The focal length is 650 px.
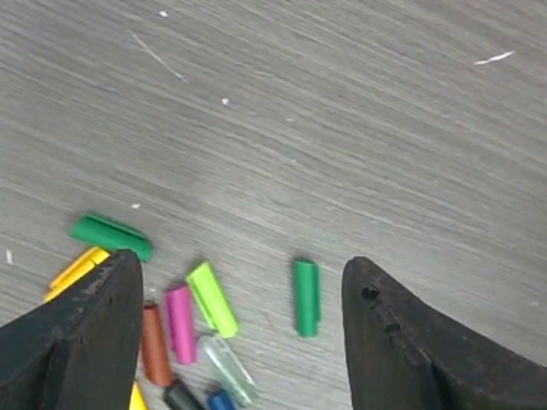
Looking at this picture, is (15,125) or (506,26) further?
(506,26)

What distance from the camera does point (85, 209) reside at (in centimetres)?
33.2

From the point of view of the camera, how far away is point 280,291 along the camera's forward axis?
1.169ft

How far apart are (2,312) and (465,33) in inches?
11.65

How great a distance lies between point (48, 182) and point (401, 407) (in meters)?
0.275

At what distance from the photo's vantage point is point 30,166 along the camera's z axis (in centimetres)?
32.6

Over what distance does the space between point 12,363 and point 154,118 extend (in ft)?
0.864

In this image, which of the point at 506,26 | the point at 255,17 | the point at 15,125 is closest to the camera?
the point at 15,125

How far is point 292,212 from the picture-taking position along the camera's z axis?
35.5 cm

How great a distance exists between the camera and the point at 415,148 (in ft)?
1.206

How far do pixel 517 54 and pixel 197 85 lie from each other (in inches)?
7.39

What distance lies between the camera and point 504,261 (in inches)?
15.07

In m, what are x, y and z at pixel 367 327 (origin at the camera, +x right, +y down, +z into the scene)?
(0.016, 0.021, 0.115)

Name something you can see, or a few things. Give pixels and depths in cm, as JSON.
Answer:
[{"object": "pen caps", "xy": [193, 340], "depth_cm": 34.0}]

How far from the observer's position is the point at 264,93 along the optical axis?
1.142 feet

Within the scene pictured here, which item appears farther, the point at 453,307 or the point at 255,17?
the point at 453,307

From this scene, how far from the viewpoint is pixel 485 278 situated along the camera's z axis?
38.1 cm

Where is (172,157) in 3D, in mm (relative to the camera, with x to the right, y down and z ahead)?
(-54, -25, 340)
